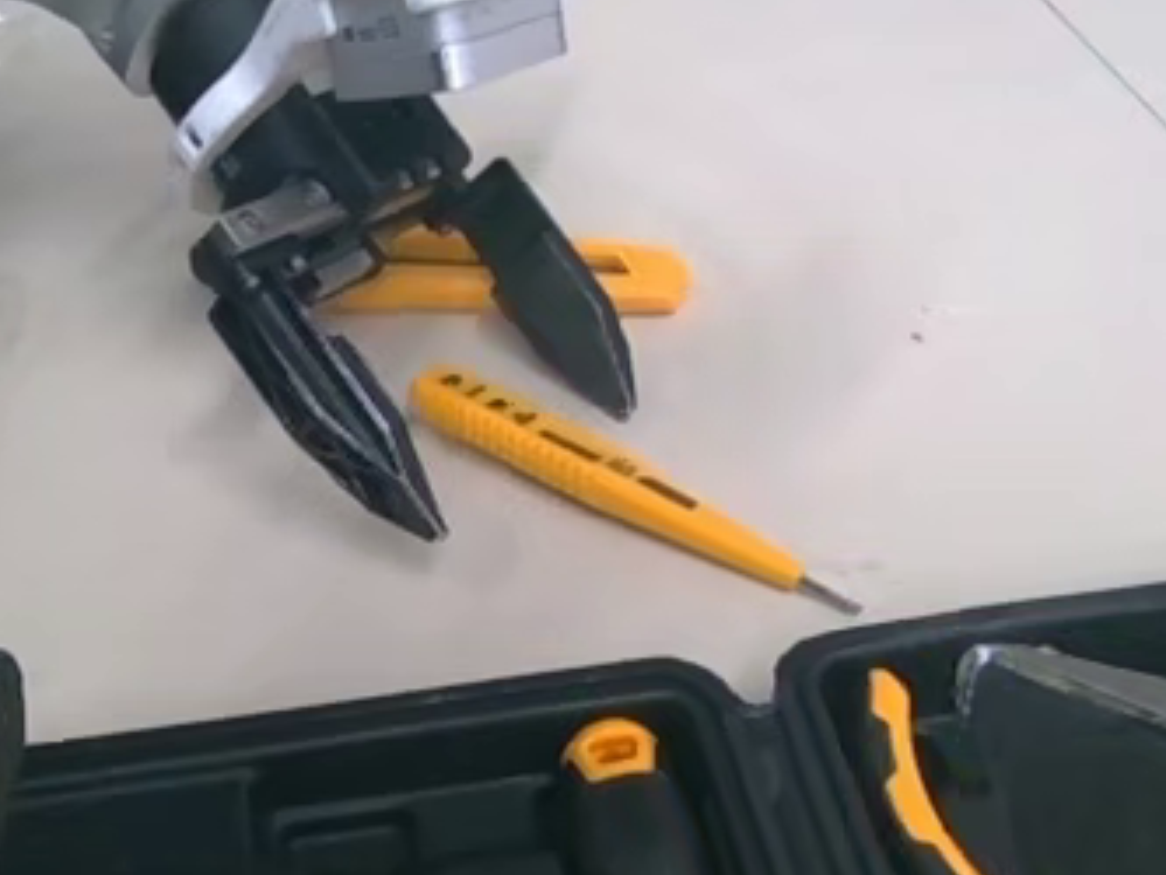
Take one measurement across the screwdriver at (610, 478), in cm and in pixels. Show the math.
True size ≈ 12.2 cm
Endpoints: (415, 381), (857, 602)
Size in pixels = √((857 - 415)² + (602 - 381)²) = 494 px
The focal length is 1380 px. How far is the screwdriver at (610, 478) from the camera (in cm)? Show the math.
Distance = focal length × true size / size in pixels = 1380 × 12.2 / 494 = 34.1 cm
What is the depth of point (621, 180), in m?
0.430
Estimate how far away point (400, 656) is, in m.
0.312
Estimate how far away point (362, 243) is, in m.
0.349
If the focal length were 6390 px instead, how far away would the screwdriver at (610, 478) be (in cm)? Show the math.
Distance = focal length × true size / size in pixels = 6390 × 12.2 / 494 = 157.8 cm
